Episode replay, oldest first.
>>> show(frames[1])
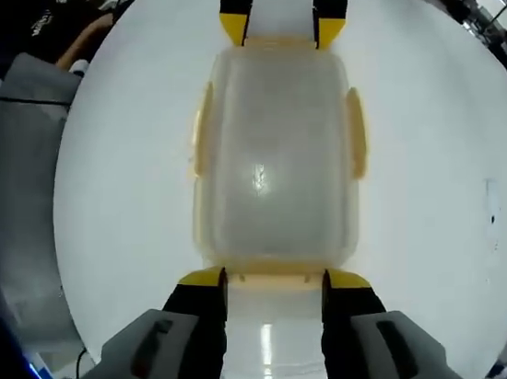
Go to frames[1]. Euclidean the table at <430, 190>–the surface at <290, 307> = 152mm
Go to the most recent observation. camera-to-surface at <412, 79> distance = 129mm
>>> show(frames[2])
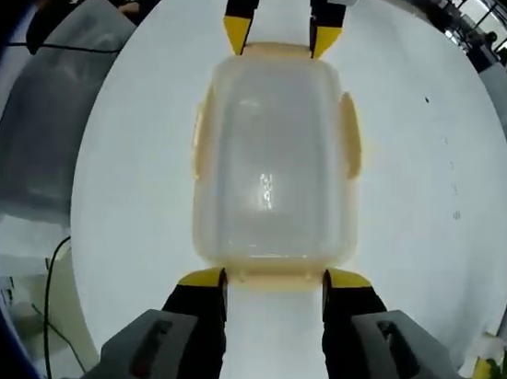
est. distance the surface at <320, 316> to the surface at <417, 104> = 351mm
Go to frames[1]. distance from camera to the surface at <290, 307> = 122mm
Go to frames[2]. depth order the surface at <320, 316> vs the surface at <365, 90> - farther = the surface at <365, 90>
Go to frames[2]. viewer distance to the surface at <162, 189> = 200mm
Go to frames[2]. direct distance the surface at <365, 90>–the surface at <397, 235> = 202mm
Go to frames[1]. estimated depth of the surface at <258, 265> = 120mm
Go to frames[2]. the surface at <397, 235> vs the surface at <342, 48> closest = the surface at <397, 235>
